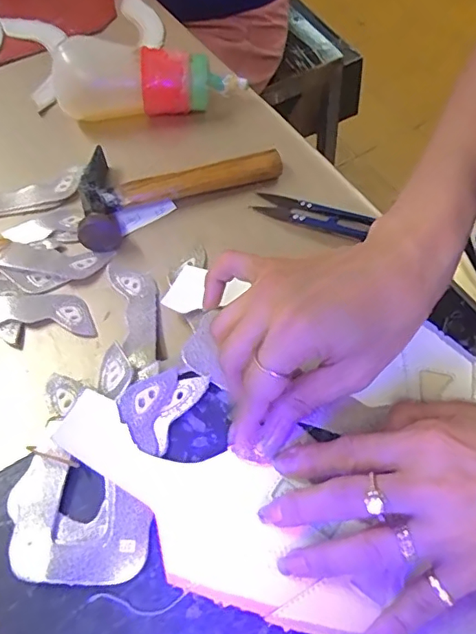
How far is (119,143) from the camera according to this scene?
0.453 m

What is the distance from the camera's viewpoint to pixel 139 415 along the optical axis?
0.299 metres

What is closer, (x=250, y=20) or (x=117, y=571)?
(x=117, y=571)

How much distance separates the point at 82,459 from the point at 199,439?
0.203 ft

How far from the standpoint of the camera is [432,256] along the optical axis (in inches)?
10.44

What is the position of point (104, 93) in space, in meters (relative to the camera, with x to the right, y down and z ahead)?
(-0.112, -0.188, 0.436)

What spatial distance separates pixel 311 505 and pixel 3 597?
15.3cm

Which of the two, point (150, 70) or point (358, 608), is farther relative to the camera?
point (150, 70)

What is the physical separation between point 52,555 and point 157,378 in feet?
0.326

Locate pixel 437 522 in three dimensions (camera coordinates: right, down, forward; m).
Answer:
(0.082, 0.084, 0.228)

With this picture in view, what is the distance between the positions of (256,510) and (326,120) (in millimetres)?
824

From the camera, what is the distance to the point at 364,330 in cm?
24.6

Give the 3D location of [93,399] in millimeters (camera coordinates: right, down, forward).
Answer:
(-79, 44, 297)

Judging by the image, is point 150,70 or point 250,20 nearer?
point 150,70

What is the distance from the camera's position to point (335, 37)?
917 millimetres

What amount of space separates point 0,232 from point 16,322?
91 millimetres

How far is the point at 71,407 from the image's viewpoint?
0.301 meters

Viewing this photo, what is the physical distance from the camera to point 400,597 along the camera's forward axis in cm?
24.7

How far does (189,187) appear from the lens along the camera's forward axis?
0.400m

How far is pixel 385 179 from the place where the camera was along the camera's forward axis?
4.696 ft

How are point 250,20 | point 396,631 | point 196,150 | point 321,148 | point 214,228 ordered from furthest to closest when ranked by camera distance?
point 321,148 > point 250,20 > point 196,150 > point 214,228 > point 396,631

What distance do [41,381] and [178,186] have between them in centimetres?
17.0

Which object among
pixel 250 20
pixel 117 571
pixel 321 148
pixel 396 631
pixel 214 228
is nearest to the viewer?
pixel 396 631
